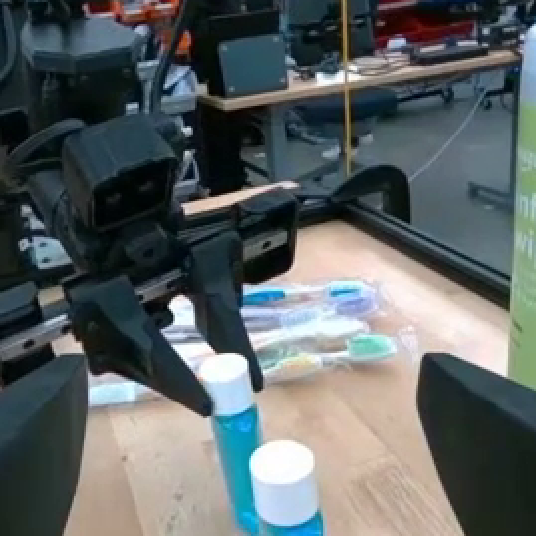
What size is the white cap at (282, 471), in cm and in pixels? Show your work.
True size ≈ 2.8 cm
Edges: (279, 440), (288, 524)
Size in pixels = √((288 - 279)² + (524 - 440)²) = 84 px
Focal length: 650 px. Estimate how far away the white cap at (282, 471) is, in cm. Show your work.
Distance from the camera = focal length × true size / size in pixels = 650 × 2.8 / 84 = 21.7 cm
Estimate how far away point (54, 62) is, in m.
0.334
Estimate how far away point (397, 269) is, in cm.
58.2
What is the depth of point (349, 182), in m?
0.717
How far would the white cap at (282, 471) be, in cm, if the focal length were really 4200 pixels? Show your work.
Distance from the camera = focal length × true size / size in pixels = 4200 × 2.8 / 84 = 140.0 cm
